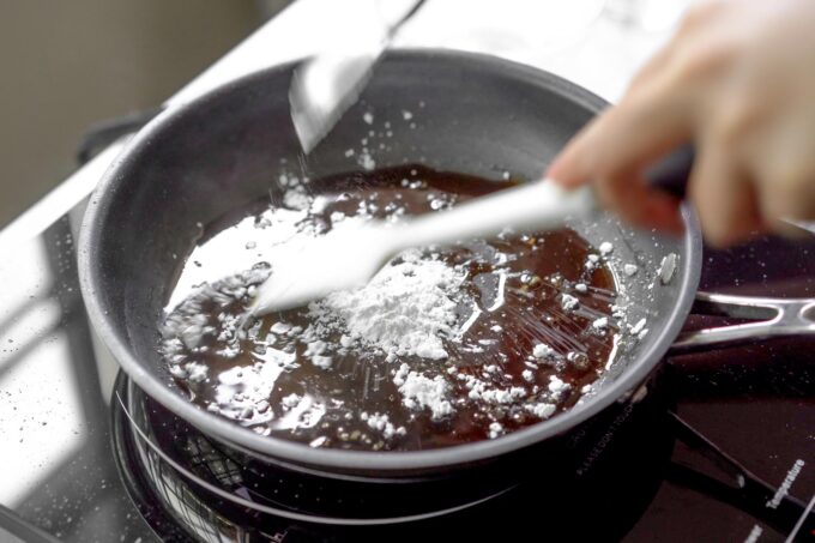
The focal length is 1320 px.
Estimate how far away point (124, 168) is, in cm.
53.7
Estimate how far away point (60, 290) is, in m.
0.548
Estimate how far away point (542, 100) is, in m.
0.592
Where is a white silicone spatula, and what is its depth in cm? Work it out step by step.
Position in the image: (439, 228)
Edges: (259, 289), (694, 156)
Span in the image = √((694 − 259)² + (289 − 156)²) = 455 px
Physical span ≈ 18.0 cm
Distance = focal length × physical span / span in the image = 1320 × 18.0 / 455 = 52.2 cm
